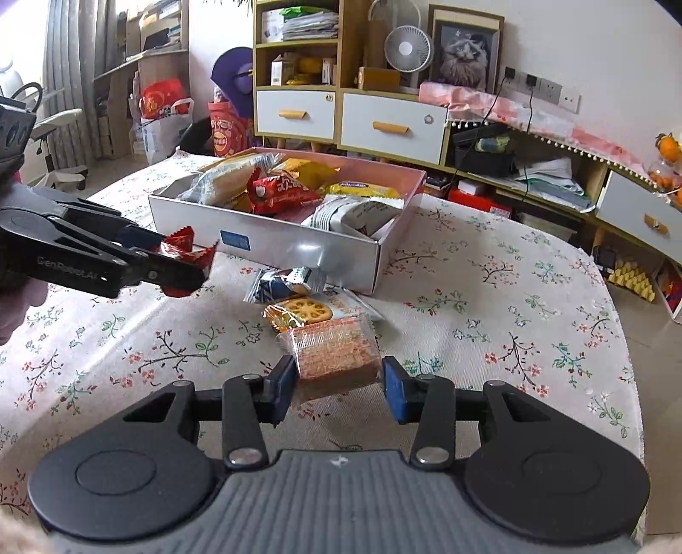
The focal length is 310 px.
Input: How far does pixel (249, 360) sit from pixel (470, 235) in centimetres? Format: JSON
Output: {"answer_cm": 26.2}
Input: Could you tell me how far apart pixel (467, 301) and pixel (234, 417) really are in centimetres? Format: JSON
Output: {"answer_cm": 21.0}
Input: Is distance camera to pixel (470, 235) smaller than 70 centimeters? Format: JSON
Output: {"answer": true}
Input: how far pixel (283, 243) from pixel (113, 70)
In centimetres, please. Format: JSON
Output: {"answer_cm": 224.7}
